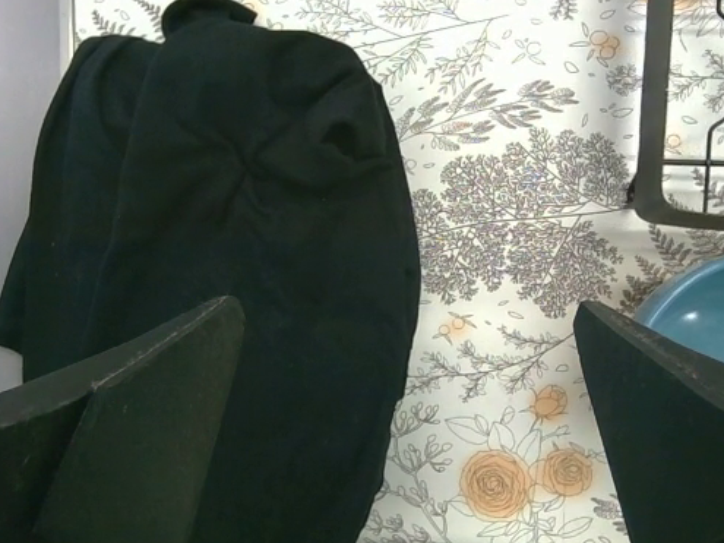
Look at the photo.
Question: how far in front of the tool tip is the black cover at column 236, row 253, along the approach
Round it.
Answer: Approx. 0.13 m

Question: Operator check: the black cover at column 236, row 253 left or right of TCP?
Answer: Left

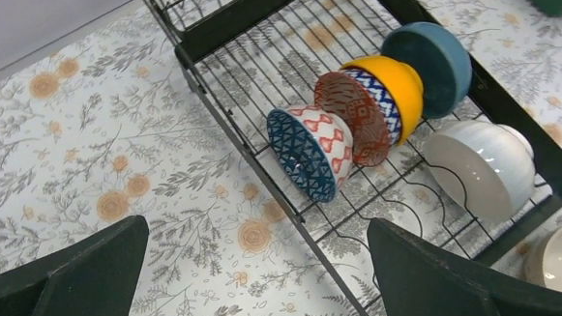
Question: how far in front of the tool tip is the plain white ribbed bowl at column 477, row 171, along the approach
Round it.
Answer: Approx. 0.17 m

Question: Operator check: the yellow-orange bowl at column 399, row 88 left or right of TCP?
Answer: Right

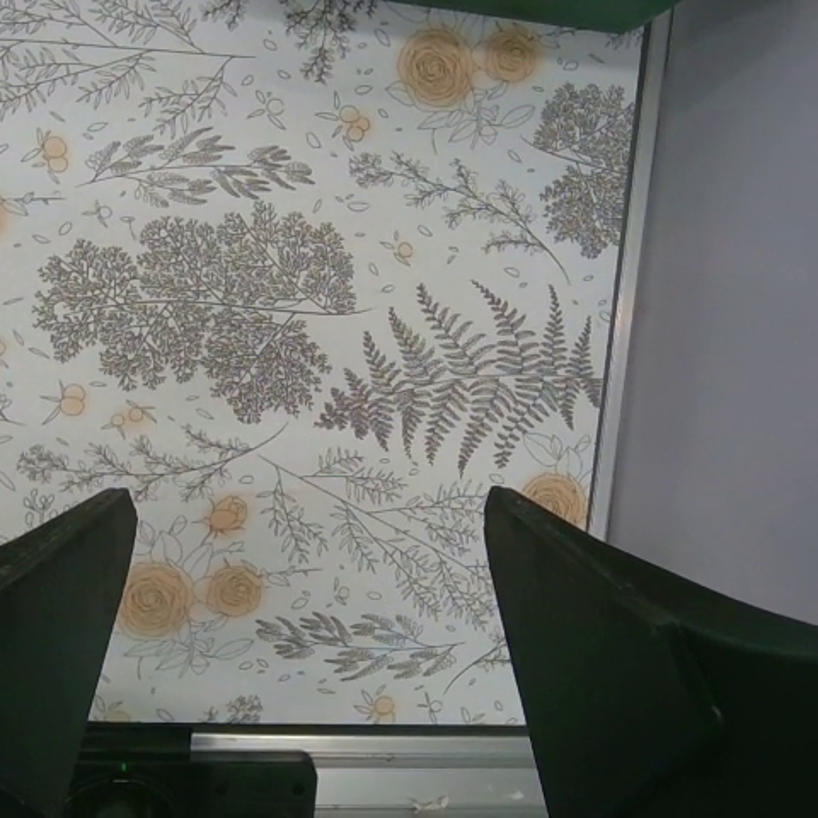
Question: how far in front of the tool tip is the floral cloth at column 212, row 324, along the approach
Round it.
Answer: Approx. 0.16 m

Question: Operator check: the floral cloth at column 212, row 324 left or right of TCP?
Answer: Left

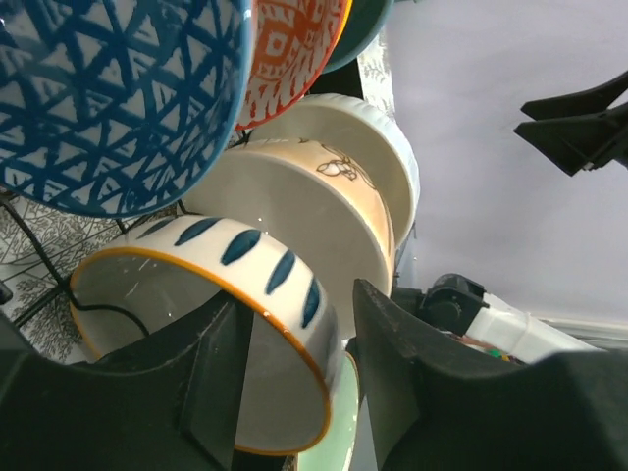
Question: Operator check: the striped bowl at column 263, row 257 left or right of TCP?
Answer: Left

